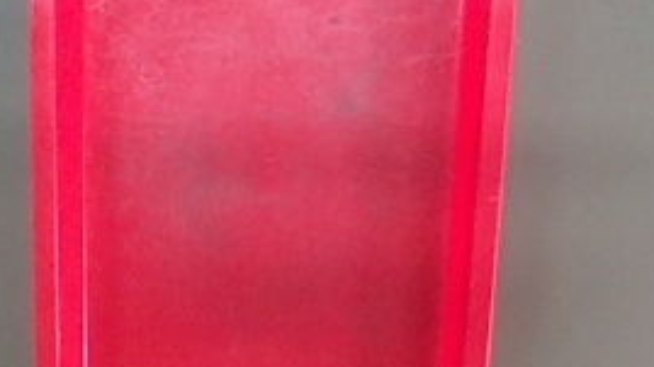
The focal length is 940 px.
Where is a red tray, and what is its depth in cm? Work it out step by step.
Location: (271, 83)
Opposite edges: (35, 183), (499, 198)
Apparent size = sqrt((499 - 35)^2 + (198 - 183)^2) = 464 px
True size: about 26.4 cm
Distance = focal length * true size / apparent size = 940 * 26.4 / 464 = 53.5 cm
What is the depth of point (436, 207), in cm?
56.0
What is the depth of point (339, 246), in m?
0.566
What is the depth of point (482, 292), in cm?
54.5
